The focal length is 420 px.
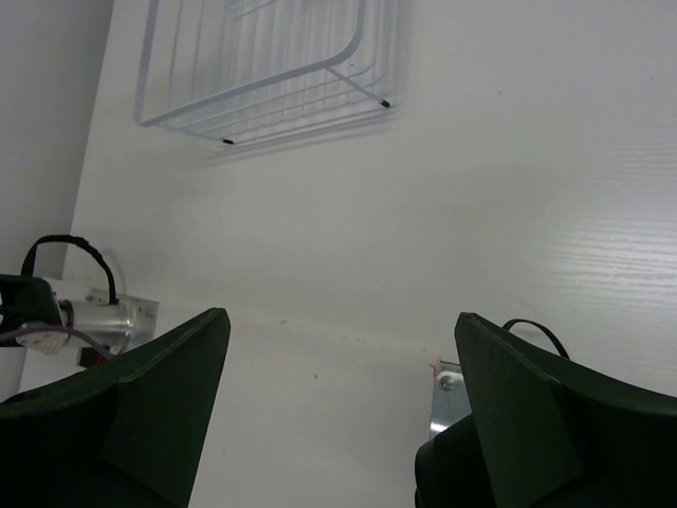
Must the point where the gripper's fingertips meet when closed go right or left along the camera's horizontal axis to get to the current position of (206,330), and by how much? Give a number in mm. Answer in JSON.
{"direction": "left", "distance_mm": 40}

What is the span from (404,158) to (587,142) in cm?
15.3

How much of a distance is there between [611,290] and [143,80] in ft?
1.680

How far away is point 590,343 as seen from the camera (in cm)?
29.1

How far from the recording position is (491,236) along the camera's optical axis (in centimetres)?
34.1

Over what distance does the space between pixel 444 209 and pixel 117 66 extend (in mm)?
712

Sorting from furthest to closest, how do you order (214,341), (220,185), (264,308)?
1. (220,185)
2. (264,308)
3. (214,341)

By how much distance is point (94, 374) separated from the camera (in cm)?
8.8

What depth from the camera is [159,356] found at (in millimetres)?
98

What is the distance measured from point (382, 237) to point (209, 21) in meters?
0.468

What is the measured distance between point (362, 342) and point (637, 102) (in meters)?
0.289

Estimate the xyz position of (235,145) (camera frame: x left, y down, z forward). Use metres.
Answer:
(0.144, -0.148, 0.540)

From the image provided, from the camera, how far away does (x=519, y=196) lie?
0.333 meters

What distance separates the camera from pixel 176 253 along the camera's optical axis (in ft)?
1.894

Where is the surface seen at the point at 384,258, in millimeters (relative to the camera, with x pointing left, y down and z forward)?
(-36, 0, 393)

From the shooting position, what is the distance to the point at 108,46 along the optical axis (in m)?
0.798

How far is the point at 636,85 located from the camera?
0.299 metres

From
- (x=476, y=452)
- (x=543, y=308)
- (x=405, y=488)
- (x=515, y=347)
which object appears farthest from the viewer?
(x=405, y=488)

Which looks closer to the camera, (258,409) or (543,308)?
(543,308)

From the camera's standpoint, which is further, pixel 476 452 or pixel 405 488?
pixel 405 488

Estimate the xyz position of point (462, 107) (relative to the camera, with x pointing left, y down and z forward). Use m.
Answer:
(-0.105, -0.136, 0.372)

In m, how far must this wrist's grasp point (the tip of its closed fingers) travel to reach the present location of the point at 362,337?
0.251

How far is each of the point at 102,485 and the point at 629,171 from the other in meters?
0.346

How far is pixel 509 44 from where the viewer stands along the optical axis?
357mm

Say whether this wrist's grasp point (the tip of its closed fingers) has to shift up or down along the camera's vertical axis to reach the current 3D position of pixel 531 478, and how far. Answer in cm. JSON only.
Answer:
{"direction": "down", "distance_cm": 2.6}

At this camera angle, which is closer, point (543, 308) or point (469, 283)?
point (543, 308)

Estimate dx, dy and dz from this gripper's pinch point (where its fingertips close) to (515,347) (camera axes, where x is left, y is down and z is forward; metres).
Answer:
(-0.045, 0.000, -0.046)
